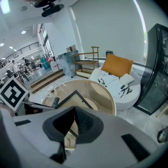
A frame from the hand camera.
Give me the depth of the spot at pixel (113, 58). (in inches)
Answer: 32.9 in
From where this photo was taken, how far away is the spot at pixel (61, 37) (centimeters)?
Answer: 138.0 cm
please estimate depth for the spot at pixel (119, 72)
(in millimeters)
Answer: 772 mm
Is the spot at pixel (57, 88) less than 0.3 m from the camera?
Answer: nope
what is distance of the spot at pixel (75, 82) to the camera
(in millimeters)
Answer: 582 mm
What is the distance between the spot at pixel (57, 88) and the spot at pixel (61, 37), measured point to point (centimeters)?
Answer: 219.9 cm
